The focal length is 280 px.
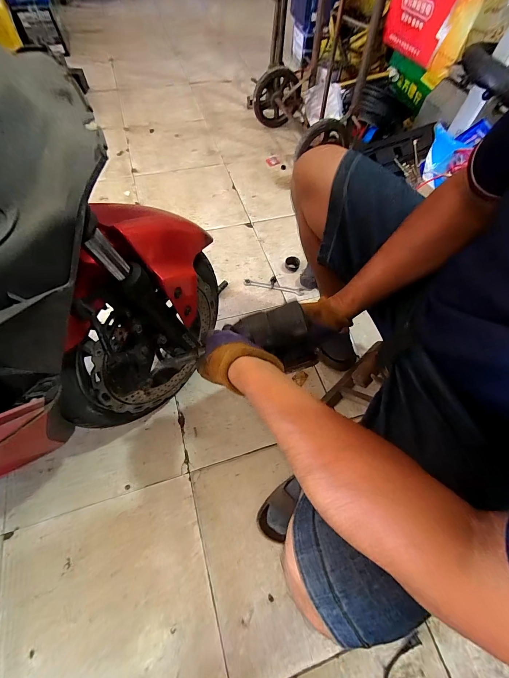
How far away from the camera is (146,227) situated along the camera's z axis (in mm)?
428

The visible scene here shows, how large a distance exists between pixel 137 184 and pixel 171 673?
1.461 m

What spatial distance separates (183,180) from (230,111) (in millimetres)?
612

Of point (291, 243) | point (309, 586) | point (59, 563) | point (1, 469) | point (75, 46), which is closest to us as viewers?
point (309, 586)

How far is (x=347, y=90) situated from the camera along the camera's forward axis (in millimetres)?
1380

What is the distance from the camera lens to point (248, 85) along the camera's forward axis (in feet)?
5.403

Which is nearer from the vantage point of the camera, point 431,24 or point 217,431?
point 217,431

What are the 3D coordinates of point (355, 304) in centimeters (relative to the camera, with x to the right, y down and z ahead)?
(15.2, -5.2, 42.7)

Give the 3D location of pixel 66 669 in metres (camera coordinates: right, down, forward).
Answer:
(-0.349, 0.613, 0.523)

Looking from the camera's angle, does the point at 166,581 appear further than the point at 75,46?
No

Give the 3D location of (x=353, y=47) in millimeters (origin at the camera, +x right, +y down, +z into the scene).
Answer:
(508, -1497, 1448)

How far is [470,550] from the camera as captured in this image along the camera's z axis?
0.541 feet

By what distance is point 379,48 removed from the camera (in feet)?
4.911

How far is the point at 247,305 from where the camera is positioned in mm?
919

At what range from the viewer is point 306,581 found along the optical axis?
235 mm

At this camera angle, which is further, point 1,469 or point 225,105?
point 225,105

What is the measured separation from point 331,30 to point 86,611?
8.238 feet

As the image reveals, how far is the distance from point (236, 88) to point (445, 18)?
40.33 inches

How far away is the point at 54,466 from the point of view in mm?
675

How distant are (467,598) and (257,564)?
575 millimetres

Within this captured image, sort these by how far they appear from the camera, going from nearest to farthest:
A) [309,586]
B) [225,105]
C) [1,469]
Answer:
[309,586] < [1,469] < [225,105]

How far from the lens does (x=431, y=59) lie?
1255mm

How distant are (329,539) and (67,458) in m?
0.693
